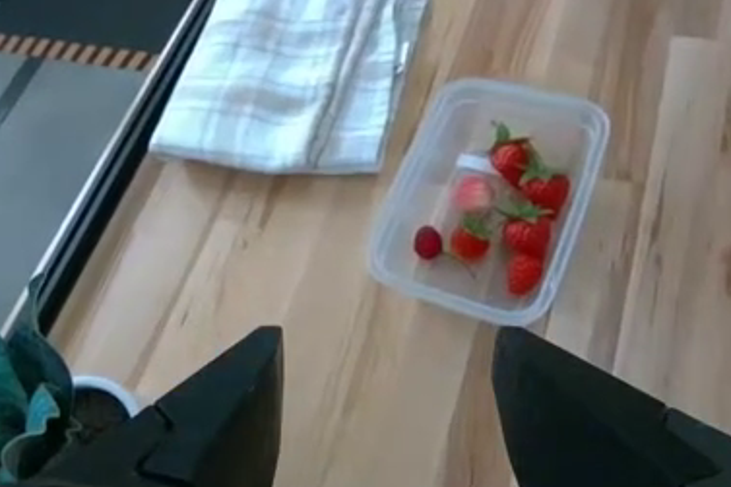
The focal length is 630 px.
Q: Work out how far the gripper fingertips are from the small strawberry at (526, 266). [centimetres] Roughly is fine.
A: 33
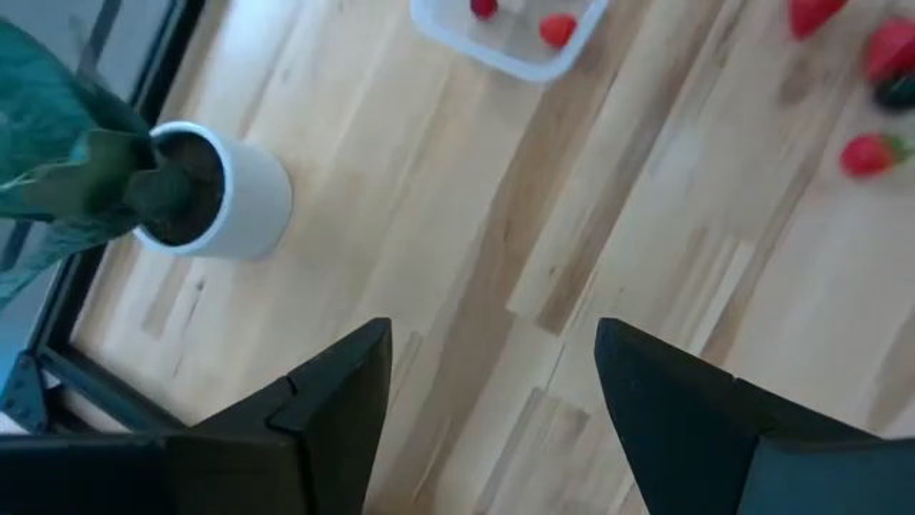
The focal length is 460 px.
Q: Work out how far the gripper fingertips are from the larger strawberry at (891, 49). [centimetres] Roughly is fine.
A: 33
